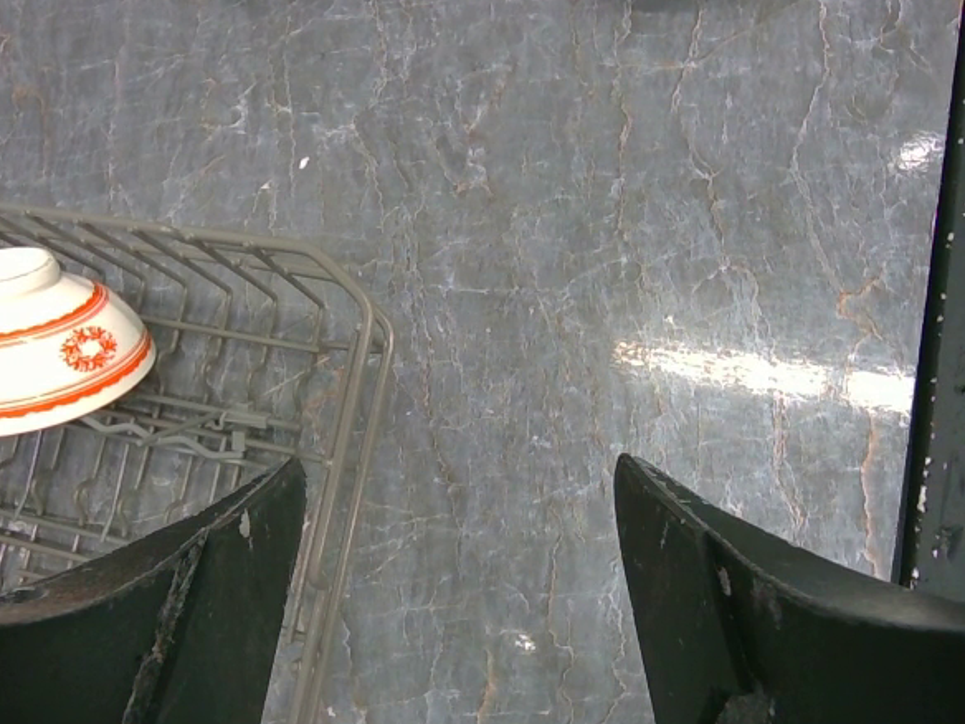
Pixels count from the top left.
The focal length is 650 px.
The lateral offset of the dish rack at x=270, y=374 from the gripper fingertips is 11.0cm left.
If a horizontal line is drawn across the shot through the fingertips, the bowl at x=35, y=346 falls above it.
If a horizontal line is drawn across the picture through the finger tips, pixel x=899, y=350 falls above it.
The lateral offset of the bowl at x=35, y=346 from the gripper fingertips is 19.4cm left.
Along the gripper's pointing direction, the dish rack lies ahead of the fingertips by 16.5cm.
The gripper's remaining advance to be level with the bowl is 12.2cm.
